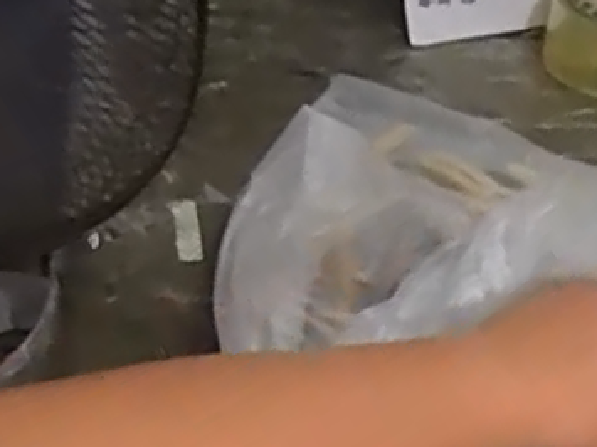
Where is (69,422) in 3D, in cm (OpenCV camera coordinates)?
(-7.6, 6.7, 35.7)

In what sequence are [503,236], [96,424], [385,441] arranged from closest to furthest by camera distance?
[96,424] < [385,441] < [503,236]

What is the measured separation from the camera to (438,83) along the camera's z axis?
31.86 inches

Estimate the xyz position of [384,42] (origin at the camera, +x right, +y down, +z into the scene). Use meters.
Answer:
(0.071, -0.149, 0.845)

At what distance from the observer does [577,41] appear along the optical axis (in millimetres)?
808

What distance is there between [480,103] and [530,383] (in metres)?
0.42

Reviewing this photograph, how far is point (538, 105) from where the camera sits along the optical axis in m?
0.82

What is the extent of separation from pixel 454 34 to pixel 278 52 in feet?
0.50

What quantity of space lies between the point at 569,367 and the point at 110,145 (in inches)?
13.59

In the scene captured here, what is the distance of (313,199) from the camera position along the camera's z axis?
0.54 meters

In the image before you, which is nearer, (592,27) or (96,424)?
(96,424)

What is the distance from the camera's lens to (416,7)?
0.85 m

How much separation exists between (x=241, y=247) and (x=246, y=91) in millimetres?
287

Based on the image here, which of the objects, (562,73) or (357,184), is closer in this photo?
(357,184)

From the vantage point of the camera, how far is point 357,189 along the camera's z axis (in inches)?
21.15

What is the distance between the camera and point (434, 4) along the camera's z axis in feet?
2.78

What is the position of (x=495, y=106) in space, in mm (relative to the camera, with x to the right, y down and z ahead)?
(156, -93, 807)

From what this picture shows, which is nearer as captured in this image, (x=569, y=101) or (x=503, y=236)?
(x=503, y=236)

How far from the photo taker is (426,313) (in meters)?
0.50

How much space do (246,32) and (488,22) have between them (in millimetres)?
203

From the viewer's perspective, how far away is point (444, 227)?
1.768 feet

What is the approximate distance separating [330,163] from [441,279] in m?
0.08

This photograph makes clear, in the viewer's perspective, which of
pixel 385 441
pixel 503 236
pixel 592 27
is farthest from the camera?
pixel 592 27
